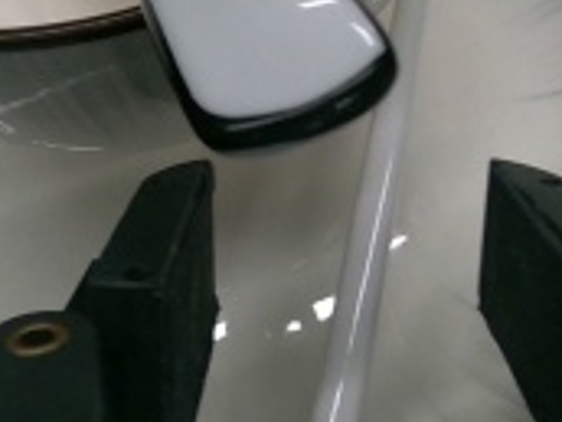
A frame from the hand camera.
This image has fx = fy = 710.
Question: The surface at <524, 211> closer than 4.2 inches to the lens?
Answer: yes

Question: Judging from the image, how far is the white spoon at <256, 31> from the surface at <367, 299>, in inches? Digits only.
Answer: 3.1

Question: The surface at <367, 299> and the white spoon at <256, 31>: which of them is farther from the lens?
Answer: surface at <367, 299>

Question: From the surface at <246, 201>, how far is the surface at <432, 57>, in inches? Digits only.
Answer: 2.0

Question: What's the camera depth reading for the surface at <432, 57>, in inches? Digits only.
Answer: 5.9

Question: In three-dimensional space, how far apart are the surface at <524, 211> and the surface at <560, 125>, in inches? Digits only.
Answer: 2.5

